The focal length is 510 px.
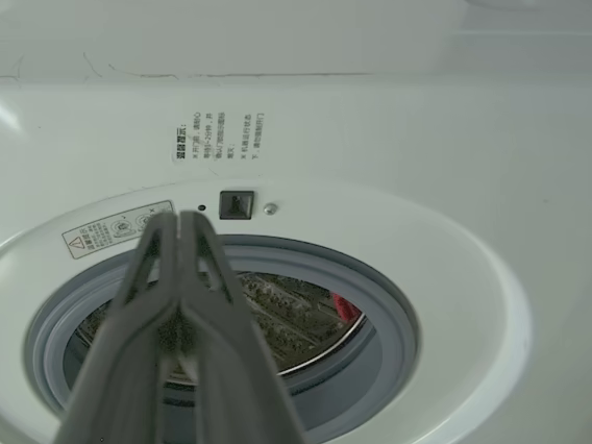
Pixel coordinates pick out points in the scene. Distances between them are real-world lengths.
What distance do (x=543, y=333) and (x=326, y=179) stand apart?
252 millimetres

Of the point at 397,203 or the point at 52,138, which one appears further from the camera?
the point at 397,203

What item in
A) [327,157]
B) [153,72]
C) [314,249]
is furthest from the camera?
[314,249]

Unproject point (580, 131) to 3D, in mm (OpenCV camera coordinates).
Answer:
(155, -51, 327)

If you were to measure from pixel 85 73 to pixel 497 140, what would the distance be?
23.0cm

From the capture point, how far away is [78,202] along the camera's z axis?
29.2 centimetres

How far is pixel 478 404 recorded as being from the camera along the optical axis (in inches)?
21.49

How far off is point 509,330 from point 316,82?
0.31 metres

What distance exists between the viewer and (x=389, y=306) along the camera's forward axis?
437 mm

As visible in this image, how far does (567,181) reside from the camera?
35.1 cm

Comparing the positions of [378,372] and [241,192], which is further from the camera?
[378,372]

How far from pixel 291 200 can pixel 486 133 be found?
0.12 meters

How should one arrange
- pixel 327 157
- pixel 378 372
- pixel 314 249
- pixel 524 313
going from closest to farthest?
1. pixel 327 157
2. pixel 314 249
3. pixel 524 313
4. pixel 378 372

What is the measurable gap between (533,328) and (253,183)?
0.26 metres

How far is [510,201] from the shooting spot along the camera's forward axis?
353 millimetres

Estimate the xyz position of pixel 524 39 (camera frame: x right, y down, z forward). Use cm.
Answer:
(13.2, -10.8, 33.4)

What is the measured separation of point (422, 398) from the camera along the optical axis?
21.66 inches

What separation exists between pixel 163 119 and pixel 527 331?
0.34 meters

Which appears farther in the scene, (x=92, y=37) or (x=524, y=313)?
(x=524, y=313)

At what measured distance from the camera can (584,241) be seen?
392 mm

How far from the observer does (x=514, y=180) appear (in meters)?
0.34

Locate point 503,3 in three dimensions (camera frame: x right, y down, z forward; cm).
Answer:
(14.0, -15.0, 38.5)

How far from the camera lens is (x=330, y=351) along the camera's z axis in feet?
2.08
